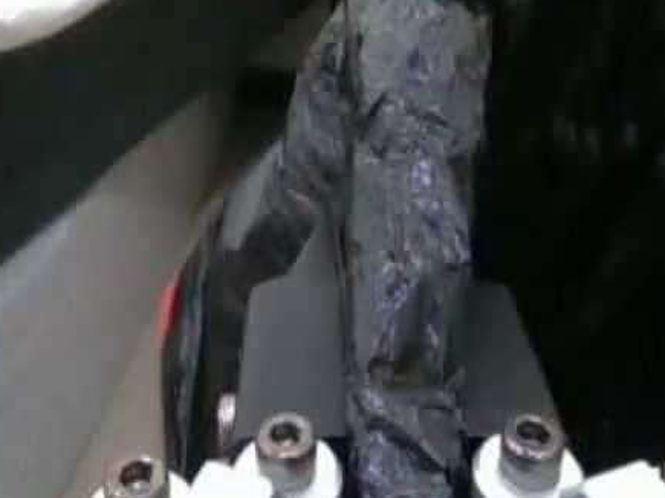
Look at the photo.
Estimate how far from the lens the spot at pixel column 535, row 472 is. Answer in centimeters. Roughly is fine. 9 centimeters
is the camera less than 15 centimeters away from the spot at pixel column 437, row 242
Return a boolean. true
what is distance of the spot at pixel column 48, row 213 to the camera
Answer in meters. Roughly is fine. 0.53 meters
